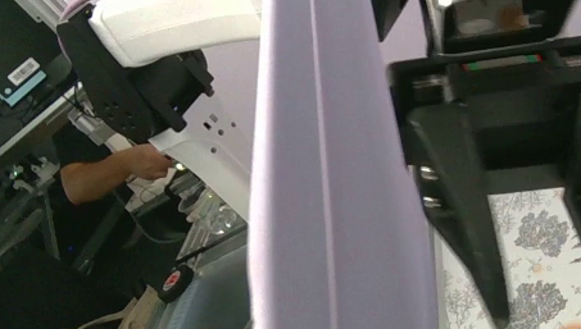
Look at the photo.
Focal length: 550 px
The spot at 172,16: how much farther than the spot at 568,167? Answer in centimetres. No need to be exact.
16 cm

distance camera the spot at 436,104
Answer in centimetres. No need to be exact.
21 cm

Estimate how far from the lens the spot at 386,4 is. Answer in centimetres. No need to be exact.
28 cm

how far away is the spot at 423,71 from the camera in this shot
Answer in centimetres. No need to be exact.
21 cm

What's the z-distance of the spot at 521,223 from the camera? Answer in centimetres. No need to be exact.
61 cm

